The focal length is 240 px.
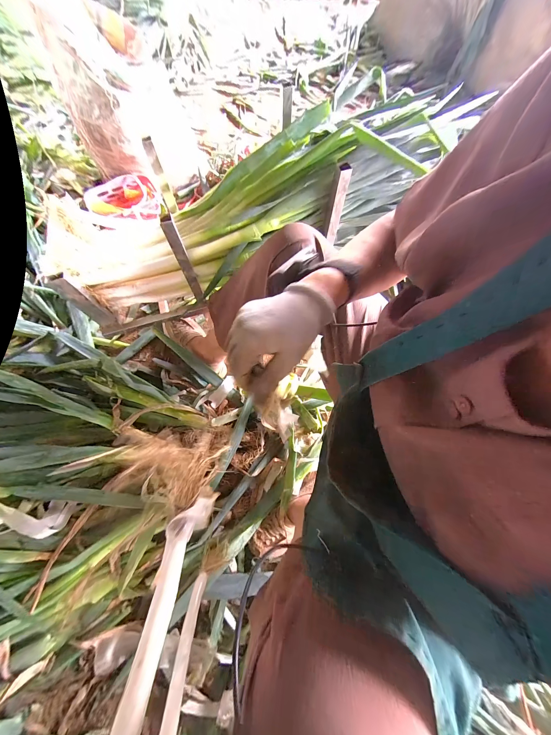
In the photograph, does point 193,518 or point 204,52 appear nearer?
point 193,518

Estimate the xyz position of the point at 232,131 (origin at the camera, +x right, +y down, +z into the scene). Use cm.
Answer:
(-24.2, -132.8, 133.8)

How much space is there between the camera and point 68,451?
61.8 cm

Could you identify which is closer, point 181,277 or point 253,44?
point 181,277

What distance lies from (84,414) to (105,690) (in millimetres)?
609

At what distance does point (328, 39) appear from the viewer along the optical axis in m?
1.629

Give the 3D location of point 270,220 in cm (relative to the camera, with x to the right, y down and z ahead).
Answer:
(-1.2, -32.6, 52.8)

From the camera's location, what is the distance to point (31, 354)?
732 millimetres

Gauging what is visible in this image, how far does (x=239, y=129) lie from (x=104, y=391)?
5.171 feet

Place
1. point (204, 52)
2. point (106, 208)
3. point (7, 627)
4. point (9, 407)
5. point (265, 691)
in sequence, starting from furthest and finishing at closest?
point (204, 52) > point (106, 208) > point (9, 407) > point (7, 627) > point (265, 691)

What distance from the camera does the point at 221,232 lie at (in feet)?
1.840

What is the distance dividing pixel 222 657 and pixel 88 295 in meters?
0.857

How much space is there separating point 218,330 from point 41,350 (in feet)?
2.116

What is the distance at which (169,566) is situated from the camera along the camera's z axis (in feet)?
0.859

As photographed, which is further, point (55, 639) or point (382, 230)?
point (55, 639)

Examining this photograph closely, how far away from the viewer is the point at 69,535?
557 mm

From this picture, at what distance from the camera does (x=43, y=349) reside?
778mm

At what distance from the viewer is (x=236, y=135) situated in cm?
132.5

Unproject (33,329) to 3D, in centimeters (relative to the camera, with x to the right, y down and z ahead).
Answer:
(-81.4, -12.8, 80.2)

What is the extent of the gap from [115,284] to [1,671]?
33.73 inches

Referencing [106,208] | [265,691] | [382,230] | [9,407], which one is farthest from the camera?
[106,208]

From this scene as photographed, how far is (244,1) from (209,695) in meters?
3.336

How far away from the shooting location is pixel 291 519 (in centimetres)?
57.3
